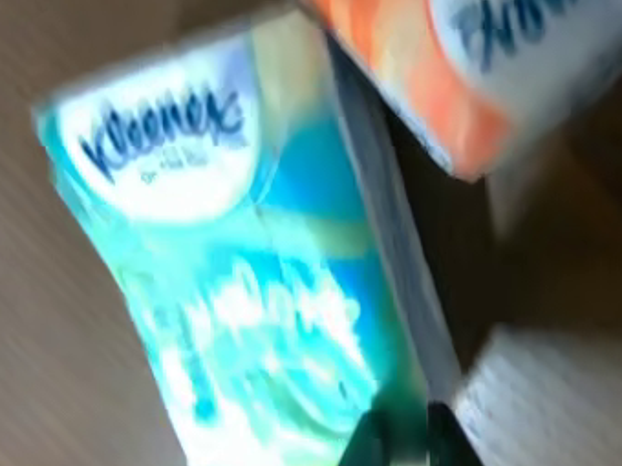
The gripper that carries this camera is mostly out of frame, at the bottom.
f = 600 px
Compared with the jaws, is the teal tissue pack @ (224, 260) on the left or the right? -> Easy: left.
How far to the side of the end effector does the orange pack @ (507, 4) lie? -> Looks like 1.4 centimetres to the right.
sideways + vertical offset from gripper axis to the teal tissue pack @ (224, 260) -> You'd move 2.7 centimetres to the left and 2.8 centimetres up.
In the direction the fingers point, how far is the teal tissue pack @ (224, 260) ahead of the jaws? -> Close to 1.4 centimetres.
